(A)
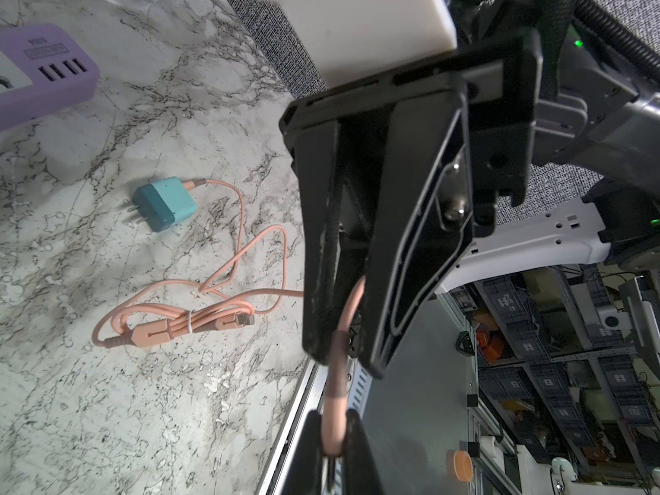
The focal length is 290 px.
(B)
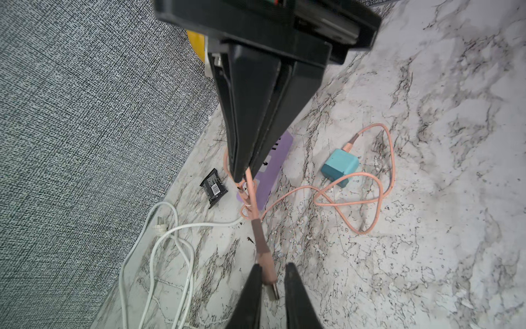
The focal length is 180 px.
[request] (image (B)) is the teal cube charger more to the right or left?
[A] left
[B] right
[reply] B
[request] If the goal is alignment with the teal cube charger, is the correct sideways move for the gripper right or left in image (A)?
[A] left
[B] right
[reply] A
